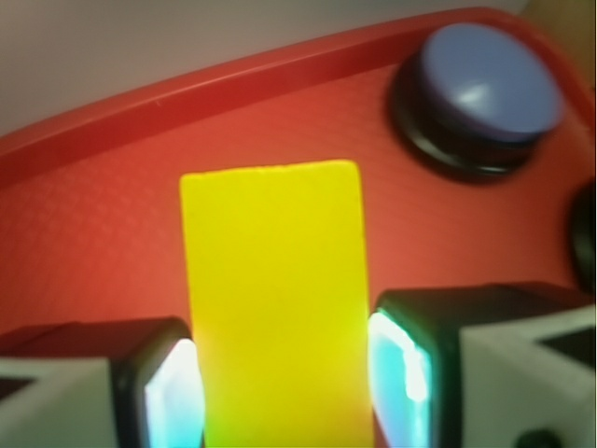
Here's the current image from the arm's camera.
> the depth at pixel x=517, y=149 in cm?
approx. 13.3 centimetres
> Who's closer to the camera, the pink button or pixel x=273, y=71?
This image doesn't seem to have a pink button in it.
